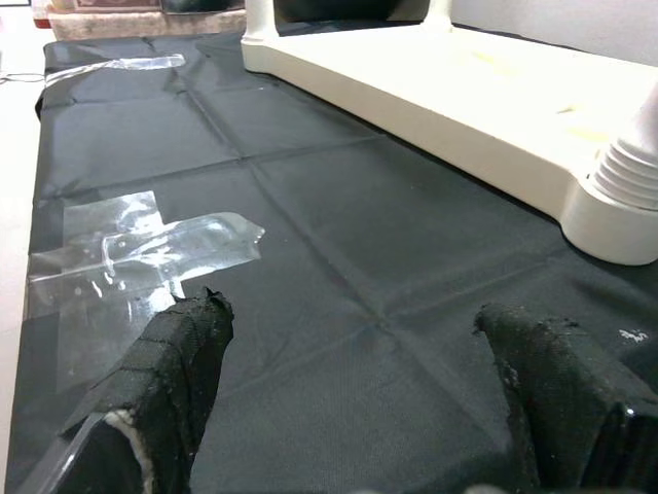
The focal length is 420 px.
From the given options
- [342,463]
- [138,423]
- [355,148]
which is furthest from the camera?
[355,148]

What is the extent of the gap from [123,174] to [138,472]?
280 mm

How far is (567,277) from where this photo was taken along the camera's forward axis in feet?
0.745

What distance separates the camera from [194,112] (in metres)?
0.412

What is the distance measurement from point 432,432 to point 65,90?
519 millimetres

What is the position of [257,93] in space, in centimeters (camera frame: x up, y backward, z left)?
(17.5, -47.2, 8.6)

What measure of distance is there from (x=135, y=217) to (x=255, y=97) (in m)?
0.250

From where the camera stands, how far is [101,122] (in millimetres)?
386

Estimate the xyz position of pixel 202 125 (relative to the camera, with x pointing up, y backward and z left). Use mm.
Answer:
(114, -387, 122)

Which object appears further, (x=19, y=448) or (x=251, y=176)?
(x=251, y=176)

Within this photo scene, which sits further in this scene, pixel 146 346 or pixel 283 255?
pixel 283 255

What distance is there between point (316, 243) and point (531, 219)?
5.66 inches

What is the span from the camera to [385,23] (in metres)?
0.841

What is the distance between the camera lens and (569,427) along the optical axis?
0.235 feet

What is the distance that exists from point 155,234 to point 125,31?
2.959 feet

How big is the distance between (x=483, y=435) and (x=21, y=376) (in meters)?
0.181

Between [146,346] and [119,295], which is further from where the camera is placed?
[119,295]

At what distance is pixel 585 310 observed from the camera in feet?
0.678

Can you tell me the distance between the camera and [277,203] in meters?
0.276

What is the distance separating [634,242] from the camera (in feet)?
0.763

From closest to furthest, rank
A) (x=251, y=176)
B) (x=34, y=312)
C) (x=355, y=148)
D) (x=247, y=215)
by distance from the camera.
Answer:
(x=34, y=312) → (x=247, y=215) → (x=251, y=176) → (x=355, y=148)

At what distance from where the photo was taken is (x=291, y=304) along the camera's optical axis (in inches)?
7.90

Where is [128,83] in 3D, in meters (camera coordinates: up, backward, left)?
(0.192, -0.487, 0.240)
